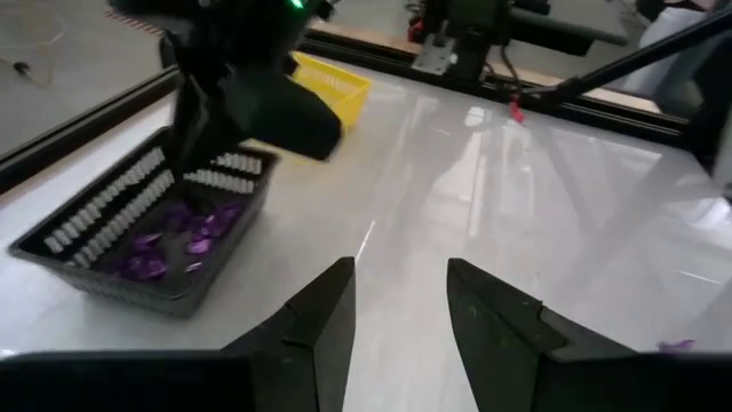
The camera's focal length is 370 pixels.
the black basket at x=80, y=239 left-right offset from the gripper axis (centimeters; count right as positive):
-21.3
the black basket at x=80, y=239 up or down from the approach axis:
down
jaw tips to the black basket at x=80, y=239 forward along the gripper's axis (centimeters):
13.7
